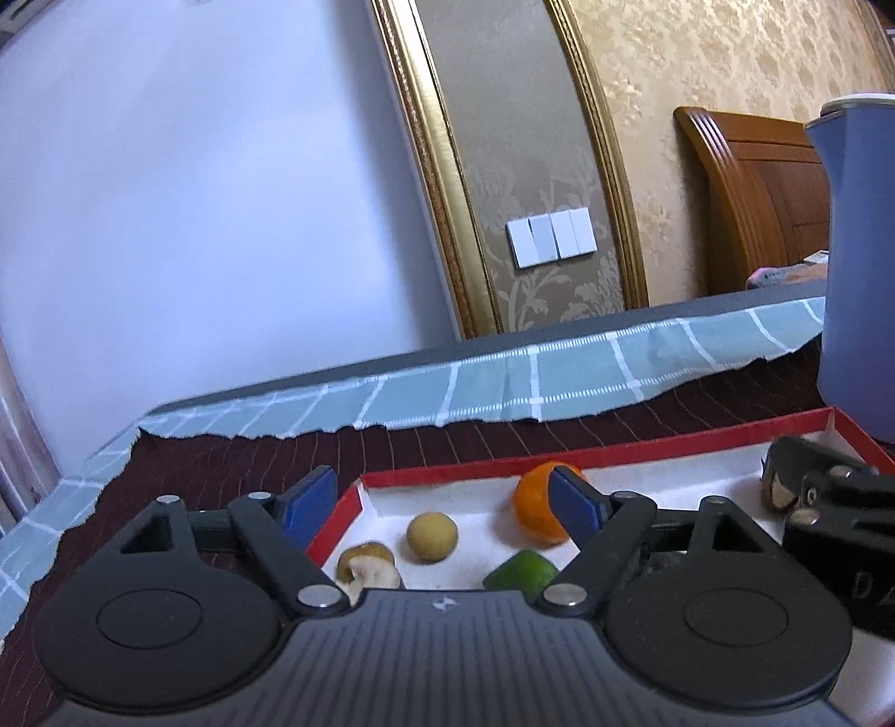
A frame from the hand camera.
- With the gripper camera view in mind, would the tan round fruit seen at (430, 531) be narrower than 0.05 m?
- Yes
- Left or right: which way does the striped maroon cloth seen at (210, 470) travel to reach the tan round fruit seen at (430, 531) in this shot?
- Right
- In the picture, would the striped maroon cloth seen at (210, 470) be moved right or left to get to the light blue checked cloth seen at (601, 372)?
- Right
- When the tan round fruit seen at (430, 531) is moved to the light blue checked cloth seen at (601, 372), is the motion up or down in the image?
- Up
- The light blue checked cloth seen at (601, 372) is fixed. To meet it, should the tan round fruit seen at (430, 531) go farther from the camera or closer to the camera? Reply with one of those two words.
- Farther
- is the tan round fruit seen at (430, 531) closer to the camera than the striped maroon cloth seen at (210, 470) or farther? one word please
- Closer
